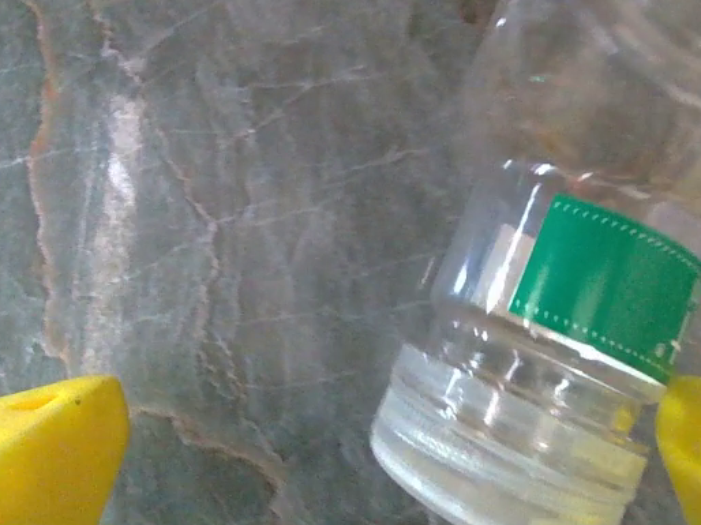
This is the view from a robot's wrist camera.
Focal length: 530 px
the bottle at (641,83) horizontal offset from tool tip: 6.1 centimetres right
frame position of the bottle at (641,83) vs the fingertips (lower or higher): higher
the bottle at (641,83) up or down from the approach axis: up
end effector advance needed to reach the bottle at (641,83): 6.1 centimetres
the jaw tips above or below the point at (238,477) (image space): above
